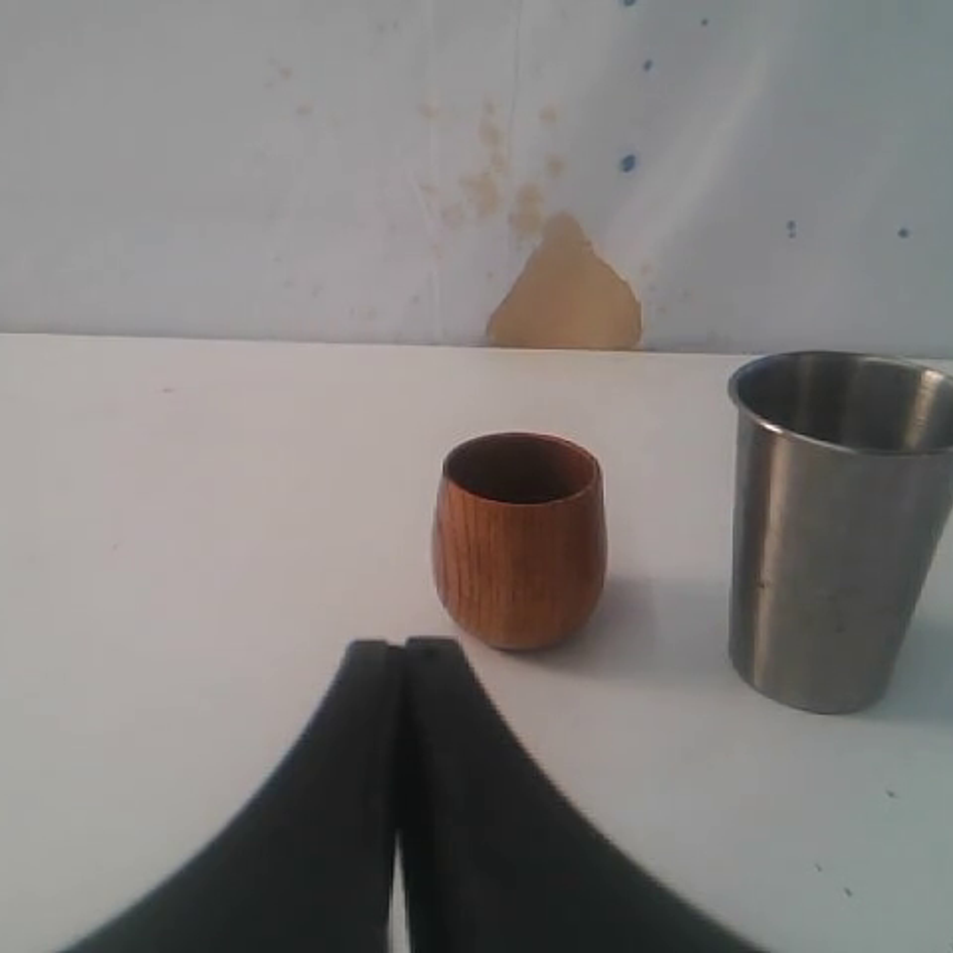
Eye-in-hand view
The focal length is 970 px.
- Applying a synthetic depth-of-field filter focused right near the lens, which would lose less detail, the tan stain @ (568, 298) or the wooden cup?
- the wooden cup
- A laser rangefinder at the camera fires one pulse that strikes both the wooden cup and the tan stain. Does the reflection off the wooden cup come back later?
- no
